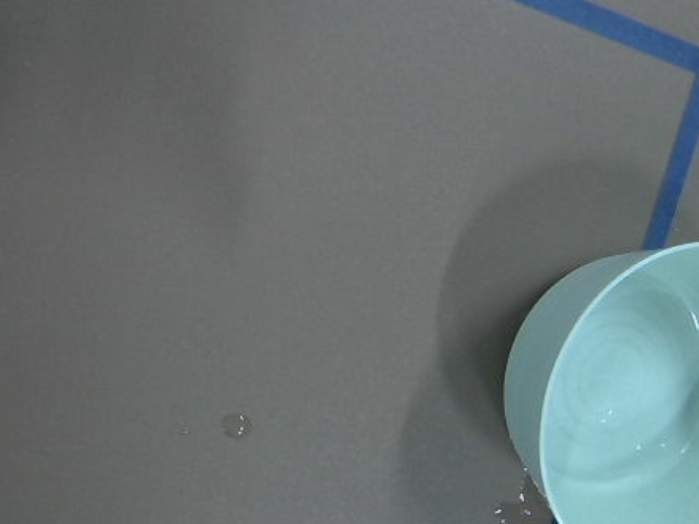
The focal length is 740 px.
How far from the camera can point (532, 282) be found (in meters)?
0.284

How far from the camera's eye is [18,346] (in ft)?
0.766

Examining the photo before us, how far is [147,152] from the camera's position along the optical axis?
0.236 meters

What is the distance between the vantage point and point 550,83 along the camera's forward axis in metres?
0.274

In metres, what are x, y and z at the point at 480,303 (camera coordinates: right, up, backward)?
(0.048, -0.015, -0.279)

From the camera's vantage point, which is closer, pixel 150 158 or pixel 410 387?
pixel 150 158

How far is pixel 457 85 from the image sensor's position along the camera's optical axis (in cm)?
26.4

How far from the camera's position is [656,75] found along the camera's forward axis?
0.940 ft

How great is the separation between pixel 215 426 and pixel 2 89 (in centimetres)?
13.1

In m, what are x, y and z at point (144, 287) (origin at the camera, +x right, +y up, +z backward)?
(-0.068, -0.009, -0.242)

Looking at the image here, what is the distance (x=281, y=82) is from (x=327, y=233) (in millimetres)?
54

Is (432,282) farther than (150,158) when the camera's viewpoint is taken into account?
Yes

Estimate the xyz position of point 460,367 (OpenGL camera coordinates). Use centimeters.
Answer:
(4.1, -3.9, -28.0)

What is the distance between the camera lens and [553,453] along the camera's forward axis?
0.953ft

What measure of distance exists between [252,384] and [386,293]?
0.188 ft

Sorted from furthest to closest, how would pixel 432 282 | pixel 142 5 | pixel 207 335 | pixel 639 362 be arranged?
pixel 639 362 > pixel 432 282 > pixel 207 335 > pixel 142 5

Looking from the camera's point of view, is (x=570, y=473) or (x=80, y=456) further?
(x=570, y=473)

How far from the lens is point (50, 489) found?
0.798ft

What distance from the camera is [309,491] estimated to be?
0.270m

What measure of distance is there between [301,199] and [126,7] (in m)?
0.084

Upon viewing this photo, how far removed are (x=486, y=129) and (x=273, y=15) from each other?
0.087m

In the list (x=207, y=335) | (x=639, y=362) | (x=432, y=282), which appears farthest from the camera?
(x=639, y=362)

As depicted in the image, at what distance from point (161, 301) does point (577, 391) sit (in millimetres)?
161
